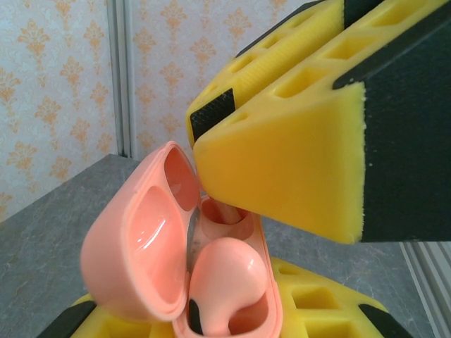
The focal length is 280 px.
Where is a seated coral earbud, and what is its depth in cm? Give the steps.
Location: (229, 277)
Endpoints: (191, 277), (258, 299)
Size in pixels = √((258 - 191)² + (299 - 277)²) = 71 px
Physical size ≈ 1.6 cm
Distance = focal length × physical size / size in pixels = 280 × 1.6 / 71 = 6.3 cm
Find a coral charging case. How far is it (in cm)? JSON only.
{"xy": [135, 274], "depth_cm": 5.2}
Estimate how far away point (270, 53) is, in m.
0.084
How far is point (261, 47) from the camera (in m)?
0.094
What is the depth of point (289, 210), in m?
0.062
